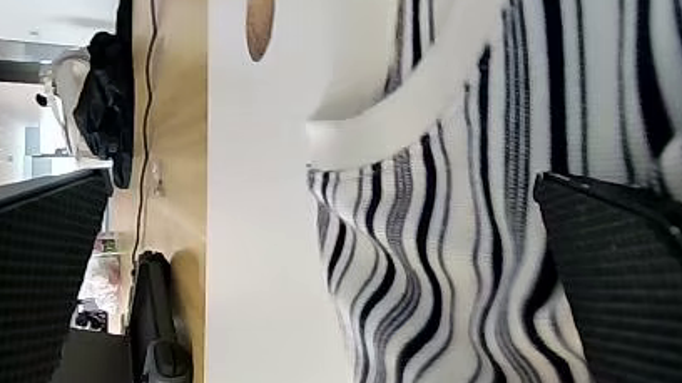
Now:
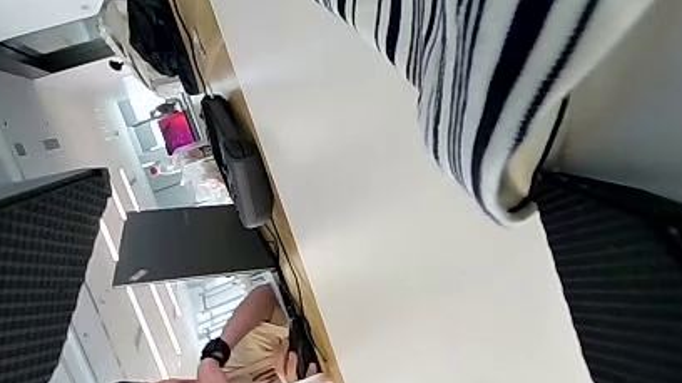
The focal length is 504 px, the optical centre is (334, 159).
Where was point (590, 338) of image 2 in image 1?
on the gripper
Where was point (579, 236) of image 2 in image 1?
on the gripper
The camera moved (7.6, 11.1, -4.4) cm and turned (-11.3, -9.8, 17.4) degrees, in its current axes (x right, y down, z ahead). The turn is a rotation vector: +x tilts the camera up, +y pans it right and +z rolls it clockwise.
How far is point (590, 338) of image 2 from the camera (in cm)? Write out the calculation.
Same point in image 1: it moves with the camera, so can't triangulate
Estimated depth ≈ 7.6 cm
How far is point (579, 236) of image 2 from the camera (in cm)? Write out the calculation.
Same point in image 1: it moves with the camera, so can't triangulate
Estimated depth ≈ 7.6 cm
